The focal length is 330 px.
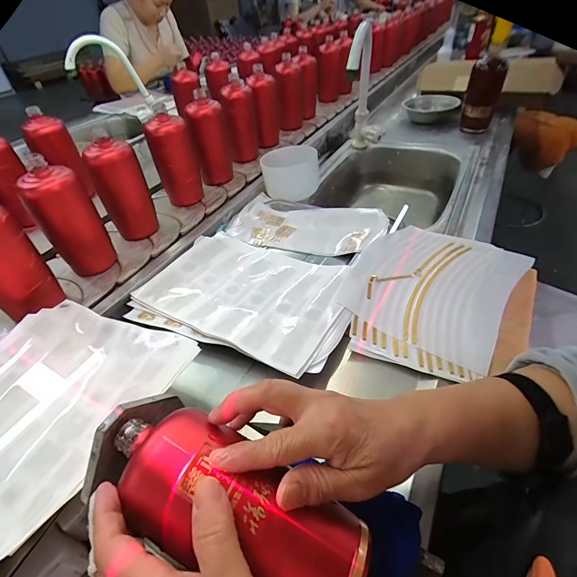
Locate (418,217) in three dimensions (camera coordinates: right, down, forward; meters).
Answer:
(0.370, -0.203, 0.951)

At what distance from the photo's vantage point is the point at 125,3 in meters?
1.477

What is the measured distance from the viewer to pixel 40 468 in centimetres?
30.6

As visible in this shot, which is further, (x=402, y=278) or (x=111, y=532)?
(x=402, y=278)

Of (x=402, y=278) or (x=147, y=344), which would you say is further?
(x=402, y=278)

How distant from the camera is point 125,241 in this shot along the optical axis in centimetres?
64.2

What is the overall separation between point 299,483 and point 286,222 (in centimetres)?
53.6

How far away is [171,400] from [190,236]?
15.73 inches

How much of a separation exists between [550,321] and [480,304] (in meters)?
0.838

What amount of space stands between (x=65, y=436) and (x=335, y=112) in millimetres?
1258

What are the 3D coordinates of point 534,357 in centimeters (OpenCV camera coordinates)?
(23.1, 6.5, 31.3)

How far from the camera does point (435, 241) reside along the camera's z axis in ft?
1.874

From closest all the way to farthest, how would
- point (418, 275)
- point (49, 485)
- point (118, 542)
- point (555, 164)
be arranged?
point (118, 542), point (49, 485), point (418, 275), point (555, 164)

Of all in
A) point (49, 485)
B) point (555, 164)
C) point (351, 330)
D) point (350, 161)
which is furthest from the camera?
point (555, 164)

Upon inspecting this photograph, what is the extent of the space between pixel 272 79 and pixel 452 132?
1.904 ft

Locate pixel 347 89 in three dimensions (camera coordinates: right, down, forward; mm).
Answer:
(246, -833, 1395)

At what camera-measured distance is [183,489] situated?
0.677 feet

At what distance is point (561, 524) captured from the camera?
21.4 cm

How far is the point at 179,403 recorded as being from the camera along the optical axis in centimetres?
30.6

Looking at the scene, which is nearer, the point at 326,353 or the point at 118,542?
the point at 118,542

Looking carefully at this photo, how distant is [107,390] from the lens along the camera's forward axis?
357 mm

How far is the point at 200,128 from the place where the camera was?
72.7cm

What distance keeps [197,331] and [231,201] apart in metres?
0.370
